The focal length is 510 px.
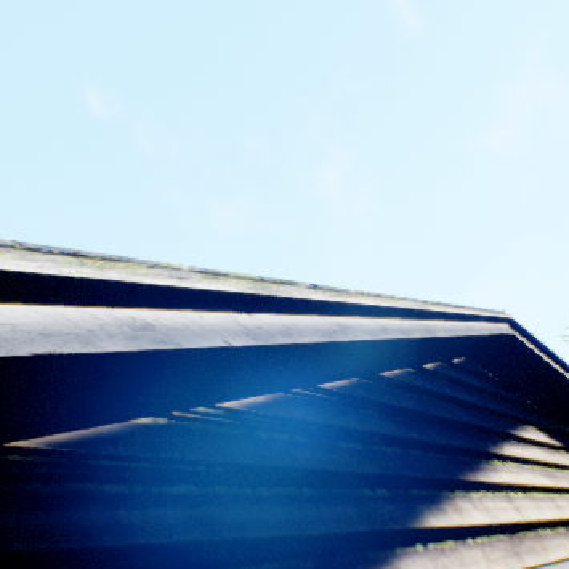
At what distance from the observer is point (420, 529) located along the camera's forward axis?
2.26 m

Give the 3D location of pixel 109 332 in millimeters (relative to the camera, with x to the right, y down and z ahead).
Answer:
(-377, 116, 1160)

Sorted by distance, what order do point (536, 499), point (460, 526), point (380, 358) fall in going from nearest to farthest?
1. point (460, 526)
2. point (380, 358)
3. point (536, 499)

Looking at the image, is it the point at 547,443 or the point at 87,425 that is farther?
the point at 547,443

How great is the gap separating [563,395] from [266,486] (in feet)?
16.6

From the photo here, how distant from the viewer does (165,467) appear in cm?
164

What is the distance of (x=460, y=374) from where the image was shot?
4.61 meters

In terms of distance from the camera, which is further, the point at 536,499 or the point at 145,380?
the point at 536,499

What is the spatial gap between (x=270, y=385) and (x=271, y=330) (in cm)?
67

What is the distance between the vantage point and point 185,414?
1891 millimetres

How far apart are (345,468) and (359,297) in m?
0.80

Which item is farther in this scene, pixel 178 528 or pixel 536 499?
pixel 536 499

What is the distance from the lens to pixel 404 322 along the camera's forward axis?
2.69 meters

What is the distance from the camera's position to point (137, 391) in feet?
5.21

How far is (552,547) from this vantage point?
305 cm

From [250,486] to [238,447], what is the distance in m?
0.17

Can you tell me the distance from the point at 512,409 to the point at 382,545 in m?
3.48

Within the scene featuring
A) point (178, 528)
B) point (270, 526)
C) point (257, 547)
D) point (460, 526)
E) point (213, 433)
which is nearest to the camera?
point (178, 528)

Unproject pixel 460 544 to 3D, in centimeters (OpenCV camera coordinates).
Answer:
(90, 134, 238)

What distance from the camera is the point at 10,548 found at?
3.85 feet

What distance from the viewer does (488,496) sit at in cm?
301

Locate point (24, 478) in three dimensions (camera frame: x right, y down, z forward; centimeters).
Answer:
(-67, 51, 133)

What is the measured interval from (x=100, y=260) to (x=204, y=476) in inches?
34.7
